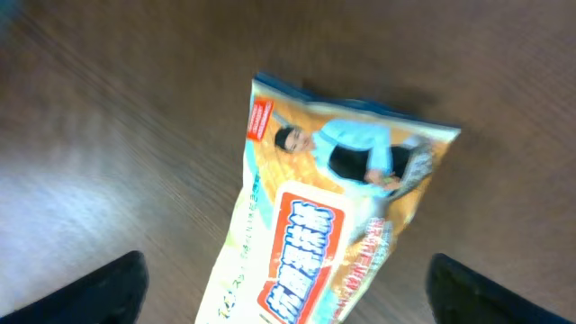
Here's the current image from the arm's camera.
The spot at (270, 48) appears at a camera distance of 9 inches.
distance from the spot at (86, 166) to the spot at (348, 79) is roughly 10 inches
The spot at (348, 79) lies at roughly 9 inches from the camera.
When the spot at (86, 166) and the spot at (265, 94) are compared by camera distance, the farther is the spot at (86, 166).
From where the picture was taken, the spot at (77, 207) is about 11 inches away.
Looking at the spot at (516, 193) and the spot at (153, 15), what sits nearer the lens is the spot at (516, 193).
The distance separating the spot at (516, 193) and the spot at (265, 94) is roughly 7 inches.
